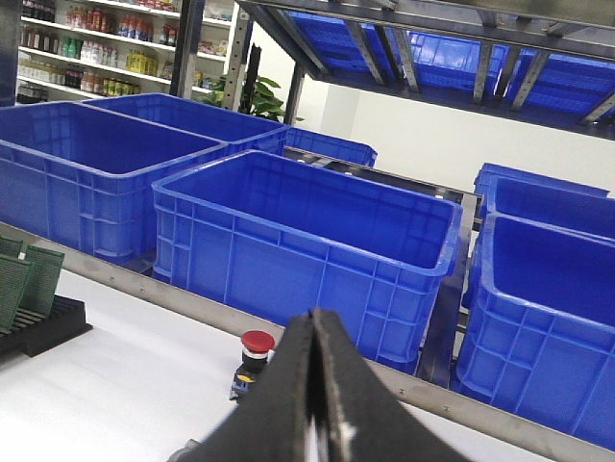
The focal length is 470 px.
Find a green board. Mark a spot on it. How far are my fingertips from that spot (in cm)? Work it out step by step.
Where the fingertips would meet: pixel (316, 350), depth ~ 11.7 cm
Green board: pixel (48, 262), depth ~ 56.6 cm
Ahead = object depth - fingertip depth = 56.6 - 11.7 = 44.9 cm
Right of the fingertips ~ -30.6 cm
Down from the fingertips ~ 1.8 cm
Straight-line distance = sqrt(ahead**2 + right**2 + down**2) = sqrt(44.9**2 + (-30.6)**2 + 1.8**2) = 54.4 cm
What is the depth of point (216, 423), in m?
0.499
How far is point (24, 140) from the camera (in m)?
0.991
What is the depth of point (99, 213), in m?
0.729
